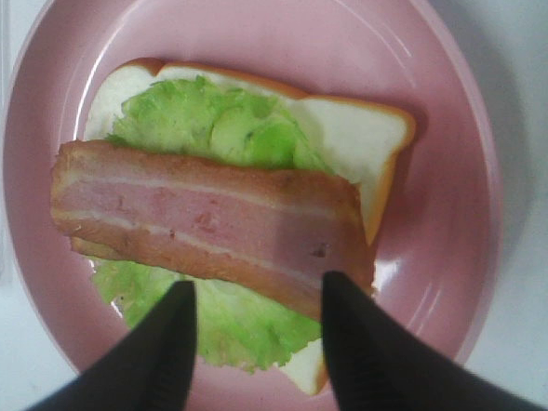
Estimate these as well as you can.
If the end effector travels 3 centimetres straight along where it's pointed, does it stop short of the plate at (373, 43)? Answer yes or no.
Yes
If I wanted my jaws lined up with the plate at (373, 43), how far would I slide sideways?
Right by 4.3 centimetres
